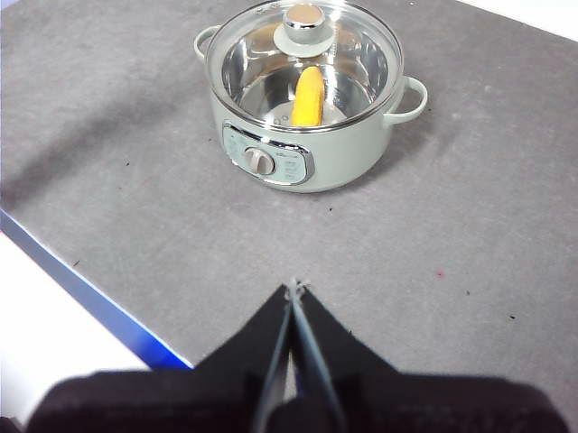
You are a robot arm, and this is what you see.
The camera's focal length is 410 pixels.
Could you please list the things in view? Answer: Electric pot, glass lid, yellow object, grey surface, blue strip, dark gripper
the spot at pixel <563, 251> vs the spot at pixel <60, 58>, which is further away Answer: The spot at pixel <60, 58>.
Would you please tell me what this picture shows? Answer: A pale electric pot with a clear glass lid and a yellow object inside sits on a grey surface, with a dark gripper in the foreground.
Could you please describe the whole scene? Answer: A pale green-grey electric pot with two side handles and a control knob on its front stands on a grey surface. Its clear glass lid is on, and a long yellow object can be seen inside. A dark gripper reaches in from the bottom of the view, and a blue strip runs along the edge of the surface at the lower left.
